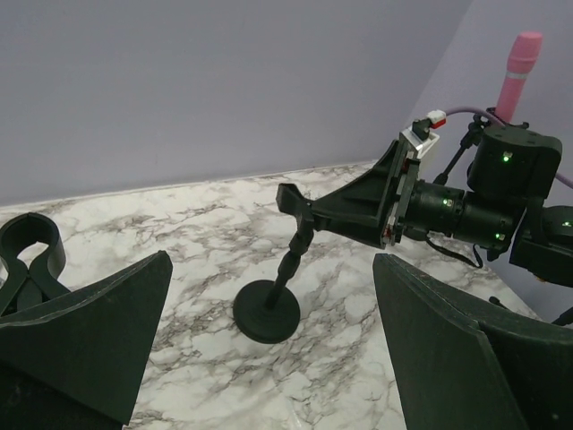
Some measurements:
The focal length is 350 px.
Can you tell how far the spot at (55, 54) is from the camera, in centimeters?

47.3 centimeters or so.

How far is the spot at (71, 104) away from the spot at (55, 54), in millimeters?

Looks like 75 millimeters.

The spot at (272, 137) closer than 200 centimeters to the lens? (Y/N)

Y

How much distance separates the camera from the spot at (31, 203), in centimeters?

59.8 centimeters from the camera.

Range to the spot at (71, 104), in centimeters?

Close to 52.7 centimeters.

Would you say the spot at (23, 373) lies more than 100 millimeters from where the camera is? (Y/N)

N

